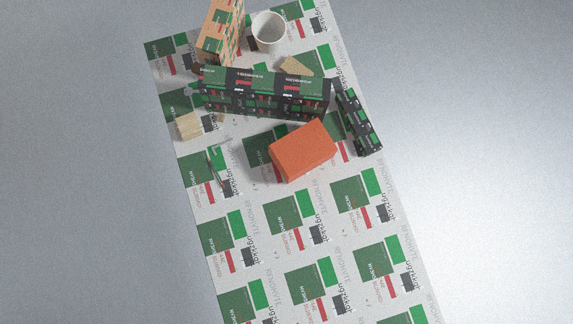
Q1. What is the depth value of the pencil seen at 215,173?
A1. 4.6 ft.

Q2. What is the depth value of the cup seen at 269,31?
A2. 4.8 ft.

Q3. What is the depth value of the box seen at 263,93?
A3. 4.1 ft.

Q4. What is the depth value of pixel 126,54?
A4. 8.0 ft.

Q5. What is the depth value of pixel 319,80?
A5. 4.2 ft.

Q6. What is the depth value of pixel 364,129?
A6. 4.6 ft.

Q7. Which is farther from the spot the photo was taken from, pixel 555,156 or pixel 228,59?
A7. Pixel 555,156.

